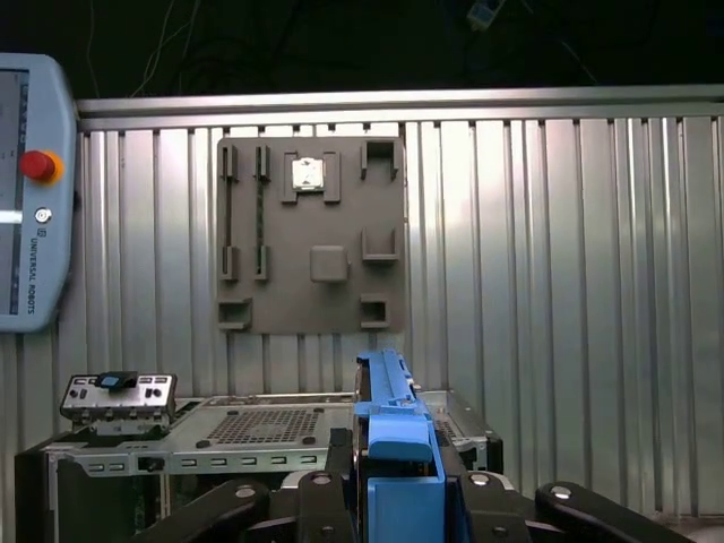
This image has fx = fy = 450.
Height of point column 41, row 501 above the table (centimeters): 16.7
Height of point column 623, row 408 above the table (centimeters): 0.0
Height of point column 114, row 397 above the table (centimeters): 13.0
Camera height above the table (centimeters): 49.8
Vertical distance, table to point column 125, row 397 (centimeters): 13.0
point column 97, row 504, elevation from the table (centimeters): 9.5
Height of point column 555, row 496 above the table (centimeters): 39.0
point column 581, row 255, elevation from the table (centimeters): 0.0
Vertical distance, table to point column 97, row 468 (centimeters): 17.0
